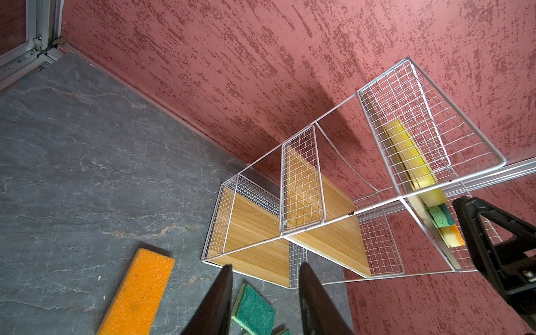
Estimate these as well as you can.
Reading the scene right to left like a line of text, which comes first, the orange sponge @ x=129, y=318 or the green sponge @ x=254, y=313?
1: the green sponge
2: the orange sponge
Answer: 1: the green sponge
Does the green sponge @ x=254, y=313 fall short of being as close to the camera as the orange sponge @ x=129, y=318?
1: yes
2: no
Answer: 1: yes
If the orange sponge @ x=129, y=318 were pushed a little toward the left edge of the frame, would it get farther from the centre?
1: yes
2: no
Answer: 1: yes
First claim: the orange sponge @ x=129, y=318 is closer to the camera than the green sponge @ x=254, y=313. Second claim: the green sponge @ x=254, y=313 is closer to the camera than the orange sponge @ x=129, y=318. Which should be rejected, the second claim or the first claim?
1: the second claim
2: the first claim
Answer: 1: the second claim
